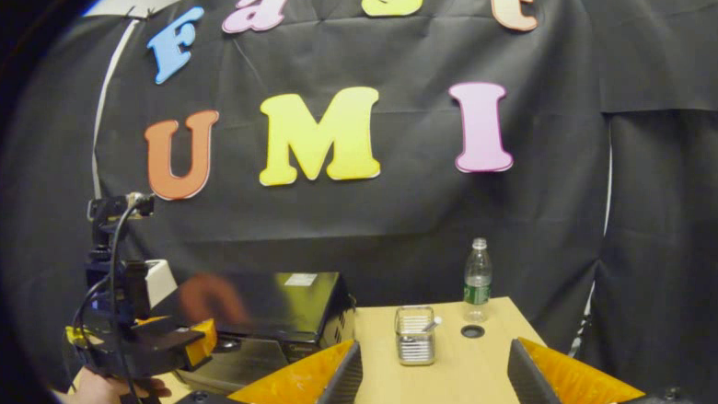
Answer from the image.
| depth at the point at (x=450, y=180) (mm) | 801 |
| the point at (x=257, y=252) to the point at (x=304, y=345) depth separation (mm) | 523 |
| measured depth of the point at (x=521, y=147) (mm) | 782 |
